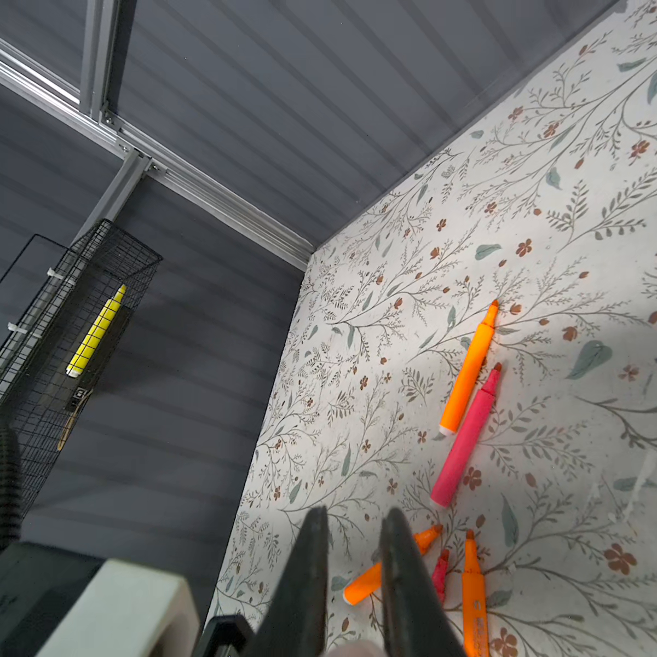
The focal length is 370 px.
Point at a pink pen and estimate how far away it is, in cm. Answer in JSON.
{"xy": [480, 409], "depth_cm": 30.2}
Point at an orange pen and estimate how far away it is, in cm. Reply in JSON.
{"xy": [483, 334], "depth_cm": 32.9}
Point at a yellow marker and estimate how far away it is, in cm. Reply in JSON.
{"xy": [111, 306], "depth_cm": 47.7}
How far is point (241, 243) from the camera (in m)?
0.79
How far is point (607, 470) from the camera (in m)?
0.22
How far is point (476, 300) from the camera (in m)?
0.37
